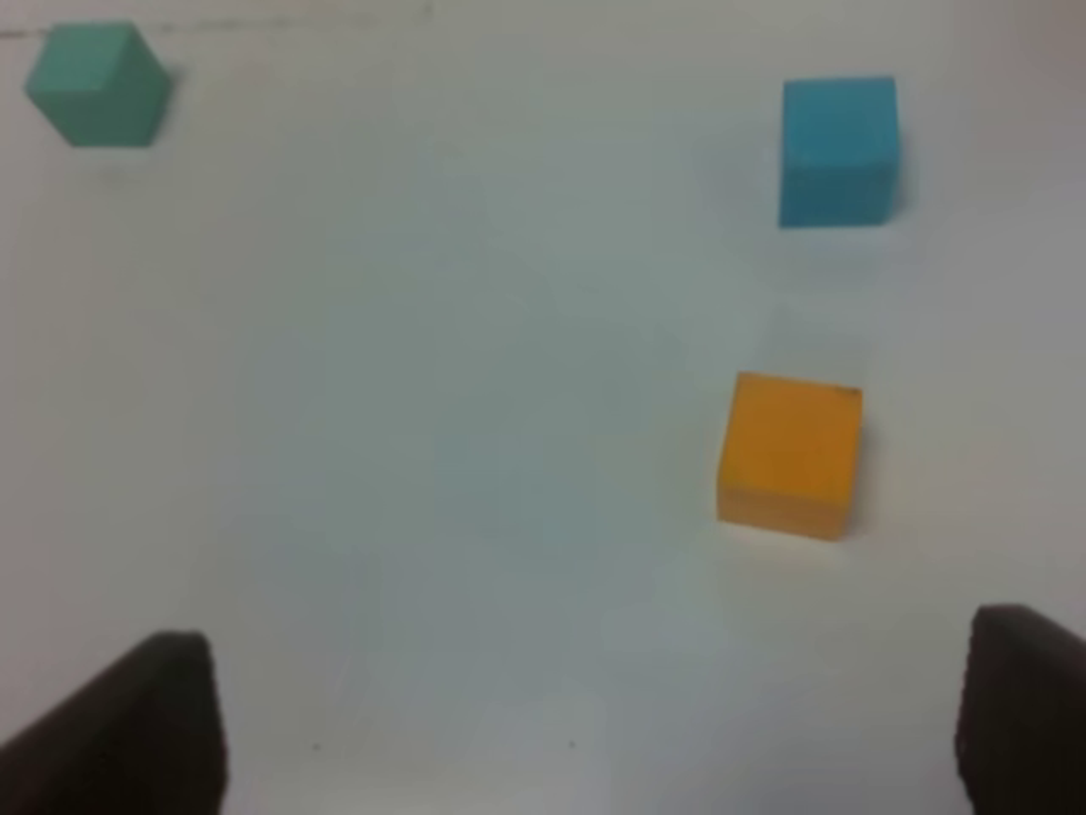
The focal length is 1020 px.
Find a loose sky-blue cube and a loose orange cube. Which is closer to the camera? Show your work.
Loose sky-blue cube: pixel (840, 148), depth ~ 36.6 cm
Loose orange cube: pixel (789, 452), depth ~ 32.2 cm
Comparison: 32.2 < 36.6
Closer to the camera: loose orange cube
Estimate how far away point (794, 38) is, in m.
0.444
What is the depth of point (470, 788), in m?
0.328
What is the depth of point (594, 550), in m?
0.356
